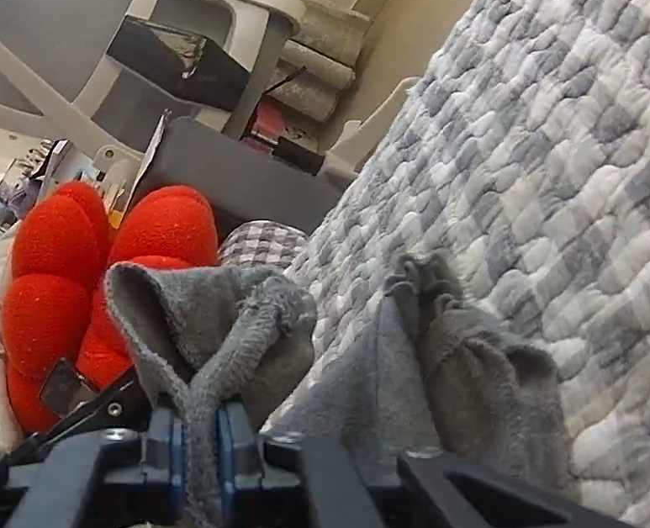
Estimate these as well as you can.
Which is the more faraway one, the point at (x=425, y=497) or the point at (x=267, y=7)?
Answer:
My answer is the point at (x=267, y=7).
I wonder if the point at (x=206, y=1) is further away from the camera than the point at (x=406, y=140).
Answer:
Yes.
closer one? the point at (x=605, y=132) / the point at (x=276, y=13)
Answer:
It's the point at (x=605, y=132).
For this image, determine the depth of the point at (x=561, y=262). Measure in metres.
Answer:
The point at (x=561, y=262) sits about 0.20 metres away.
